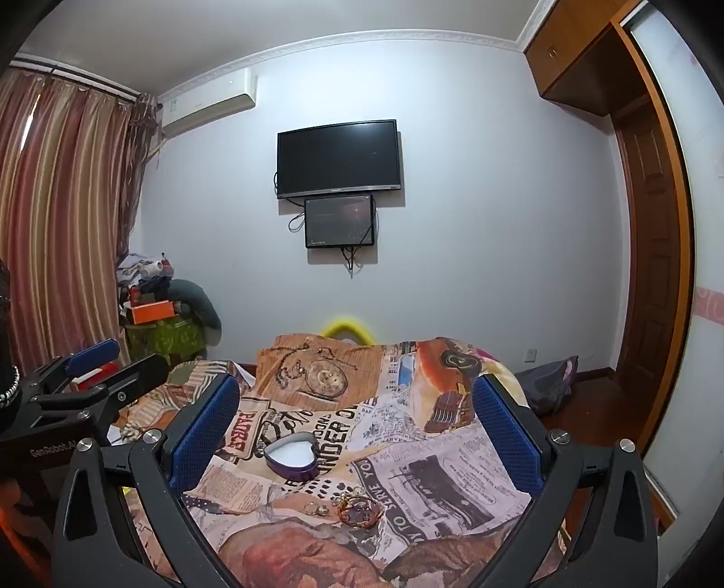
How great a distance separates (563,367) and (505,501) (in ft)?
4.673

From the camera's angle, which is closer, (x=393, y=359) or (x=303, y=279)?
(x=393, y=359)

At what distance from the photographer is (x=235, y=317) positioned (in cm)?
179.7

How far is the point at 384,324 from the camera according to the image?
5.436ft

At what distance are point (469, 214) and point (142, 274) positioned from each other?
7.003 ft

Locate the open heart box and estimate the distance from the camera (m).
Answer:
(292,457), 0.421 m

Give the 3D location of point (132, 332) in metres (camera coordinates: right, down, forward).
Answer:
(-1.452, 0.220, 1.418)

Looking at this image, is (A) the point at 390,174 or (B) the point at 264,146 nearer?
(A) the point at 390,174

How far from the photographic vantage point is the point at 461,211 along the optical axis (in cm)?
147.6

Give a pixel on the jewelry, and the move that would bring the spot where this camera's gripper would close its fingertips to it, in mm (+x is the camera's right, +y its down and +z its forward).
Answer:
(357,509), offset (5, 238, 159)

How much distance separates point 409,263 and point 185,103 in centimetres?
206.2

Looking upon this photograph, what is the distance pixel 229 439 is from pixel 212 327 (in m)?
1.499

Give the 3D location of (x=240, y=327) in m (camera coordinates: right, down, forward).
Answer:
(-0.768, 0.197, 1.804)

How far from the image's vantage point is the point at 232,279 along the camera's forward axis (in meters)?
1.756

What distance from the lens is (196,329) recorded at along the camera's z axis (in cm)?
171.8

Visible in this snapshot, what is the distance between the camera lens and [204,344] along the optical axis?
5.978 ft

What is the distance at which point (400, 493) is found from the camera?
31.9 centimetres

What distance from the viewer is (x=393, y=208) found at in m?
1.533
